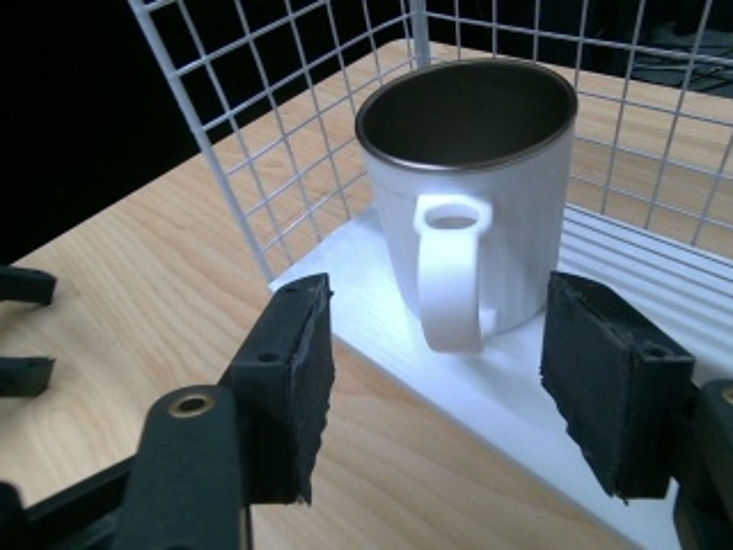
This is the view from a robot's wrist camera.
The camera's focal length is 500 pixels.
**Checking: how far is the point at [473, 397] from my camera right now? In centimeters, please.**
The depth is 22.2 centimeters.

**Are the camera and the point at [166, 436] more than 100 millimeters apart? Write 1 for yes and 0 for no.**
0

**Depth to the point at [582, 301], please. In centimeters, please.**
Close to 8.5 centimeters.

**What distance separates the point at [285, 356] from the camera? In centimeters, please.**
About 7.4 centimeters from the camera.

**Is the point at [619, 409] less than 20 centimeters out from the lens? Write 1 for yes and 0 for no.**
1

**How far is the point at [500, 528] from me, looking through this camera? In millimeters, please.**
195 millimeters, roughly.

